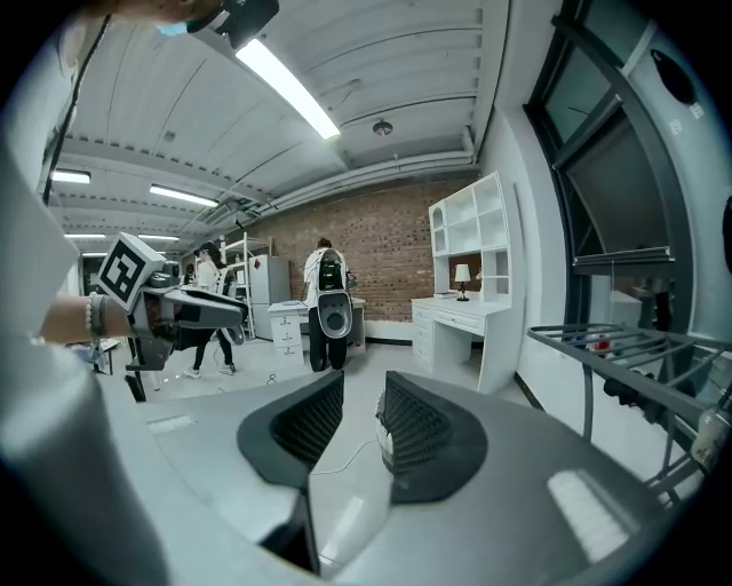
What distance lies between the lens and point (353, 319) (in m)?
2.295

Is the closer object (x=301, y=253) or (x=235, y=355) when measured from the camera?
(x=235, y=355)

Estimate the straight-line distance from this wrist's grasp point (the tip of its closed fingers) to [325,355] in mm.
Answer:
1807

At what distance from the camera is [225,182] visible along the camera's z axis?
85.17 inches

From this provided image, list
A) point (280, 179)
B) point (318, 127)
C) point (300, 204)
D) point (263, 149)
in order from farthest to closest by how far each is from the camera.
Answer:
point (300, 204)
point (280, 179)
point (263, 149)
point (318, 127)

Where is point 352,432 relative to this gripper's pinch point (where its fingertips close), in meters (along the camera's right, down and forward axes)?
(-0.055, 0.946, 0.863)

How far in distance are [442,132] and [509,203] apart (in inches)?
54.32

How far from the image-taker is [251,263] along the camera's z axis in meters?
2.732

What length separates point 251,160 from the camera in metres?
1.931

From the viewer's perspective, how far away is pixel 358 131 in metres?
1.708

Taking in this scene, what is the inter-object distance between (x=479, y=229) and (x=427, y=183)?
125.2 cm

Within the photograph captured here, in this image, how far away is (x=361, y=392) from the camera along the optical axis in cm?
142.3

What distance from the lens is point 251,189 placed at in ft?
8.613

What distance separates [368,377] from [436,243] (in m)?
1.689

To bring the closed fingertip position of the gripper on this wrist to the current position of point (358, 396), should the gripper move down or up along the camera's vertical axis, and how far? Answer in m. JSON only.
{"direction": "down", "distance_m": 0.917}

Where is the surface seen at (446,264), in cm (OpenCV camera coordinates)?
(107.8, -25.6, 207.2)

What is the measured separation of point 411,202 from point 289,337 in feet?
7.854

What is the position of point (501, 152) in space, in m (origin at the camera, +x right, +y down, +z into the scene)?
(1.390, -1.318, 1.191)

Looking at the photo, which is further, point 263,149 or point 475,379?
point 263,149

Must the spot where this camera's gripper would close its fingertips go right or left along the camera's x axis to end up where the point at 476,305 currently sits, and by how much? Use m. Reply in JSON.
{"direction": "right", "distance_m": 1.014}

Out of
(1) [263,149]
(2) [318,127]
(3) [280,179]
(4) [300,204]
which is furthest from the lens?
(4) [300,204]

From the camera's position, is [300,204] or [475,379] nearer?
[475,379]

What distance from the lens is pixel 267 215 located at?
3265 millimetres

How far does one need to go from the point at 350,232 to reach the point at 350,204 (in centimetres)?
47.1

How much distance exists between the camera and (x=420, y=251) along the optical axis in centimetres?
230.3

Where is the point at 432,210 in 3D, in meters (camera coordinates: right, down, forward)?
(0.854, -0.904, 1.911)

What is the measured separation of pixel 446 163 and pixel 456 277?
147.2 centimetres
